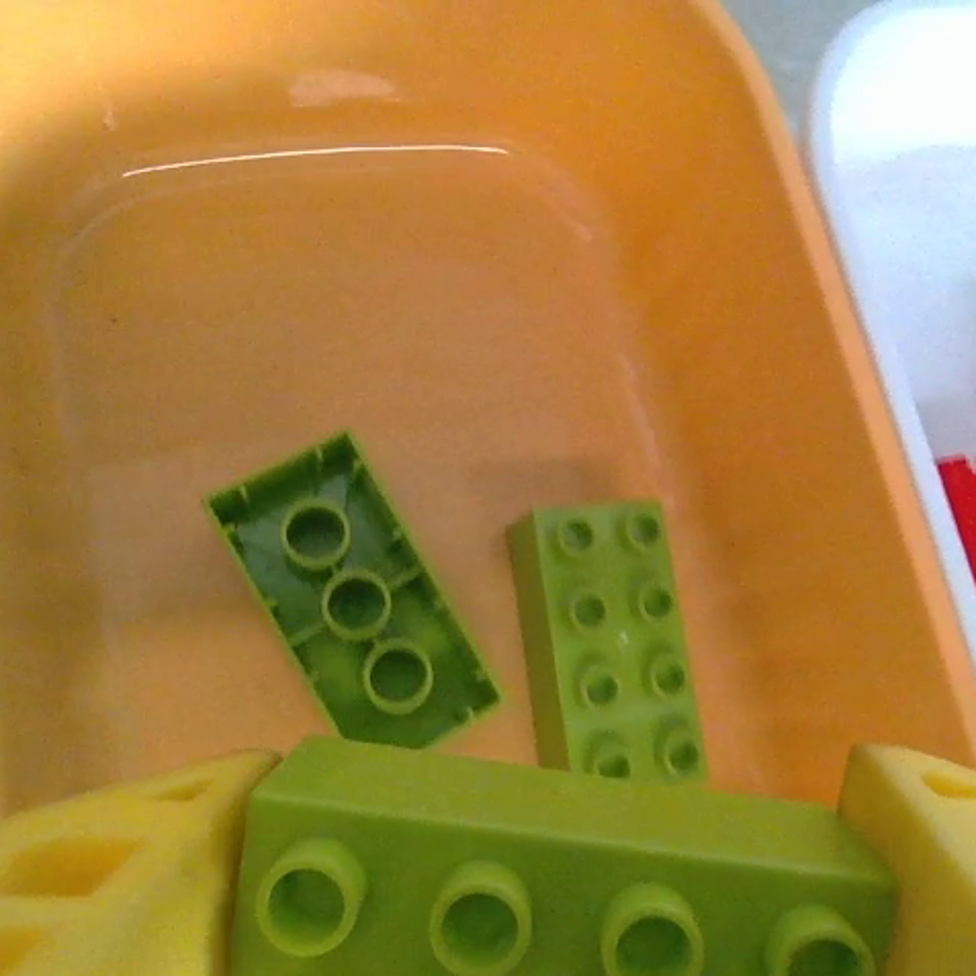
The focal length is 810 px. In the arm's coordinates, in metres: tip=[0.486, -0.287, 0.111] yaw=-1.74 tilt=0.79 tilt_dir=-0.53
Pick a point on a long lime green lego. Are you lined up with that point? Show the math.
Long lime green lego: at (565, 829)
Spot straight below the gripper: (558, 791)
Gap right in the image ≈ -0.006 m
Gap up in the image ≈ -0.001 m
Image right, in the arm's axes = (cos(yaw), sin(yaw)) = (cos(-1.74), sin(-1.74)) = (-0.168, -0.986)
Image up, in the arm's axes = (-sin(yaw), cos(yaw)) = (0.986, -0.168)
Move = gap right × image right + gap up × image up = -0.006 × (-0.168, -0.986) + (-0.001) × (0.986, -0.168) = (0.000, 0.006) m
Target = tip + move = (0.486, -0.287) + (0.000, 0.006) = (0.486, -0.281) m
Distance to move = √(0.000² + 0.006²) = 0.006 m
Lined up (within 0.02 m)? 0.006 < 0.02, so yes
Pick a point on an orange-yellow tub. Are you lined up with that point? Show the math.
Orange-yellow tub: at (424, 307)
Spot straight below the gripper: (558, 791)
Gap right in the image ≈ -0.005 m
Gap up in the image ≈ 0.105 m
Image right, in the arm's axes = (cos(yaw), sin(yaw)) = (cos(-1.74), sin(-1.74)) = (-0.168, -0.986)
Image up, in the arm's axes = (-sin(yaw), cos(yaw)) = (0.986, -0.168)
Move = gap right × image right + gap up × image up = -0.005 × (-0.168, -0.986) + 0.105 × (0.986, -0.168) = (0.104, -0.013) m
Target = tip + move = (0.486, -0.287) + (0.104, -0.013) = (0.590, -0.300) m
Distance to move = √(0.104² + (-0.013)²) = 0.105 m
Lined up (within 0.02 m)? 0.105 ≥ 0.02, so no
